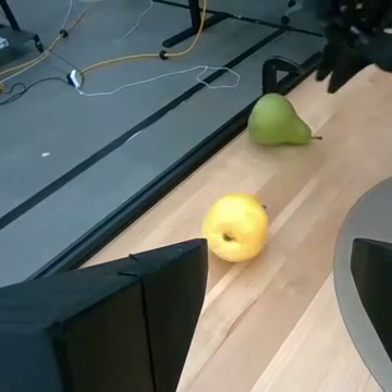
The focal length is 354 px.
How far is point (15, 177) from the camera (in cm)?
190.3
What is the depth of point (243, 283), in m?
0.417
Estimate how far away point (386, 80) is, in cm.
77.7
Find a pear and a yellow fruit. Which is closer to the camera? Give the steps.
Pear: pixel (278, 121), depth ≈ 55.7 cm
Yellow fruit: pixel (235, 227), depth ≈ 40.4 cm
Compare the depths: 40.4 < 55.7
Closer: yellow fruit
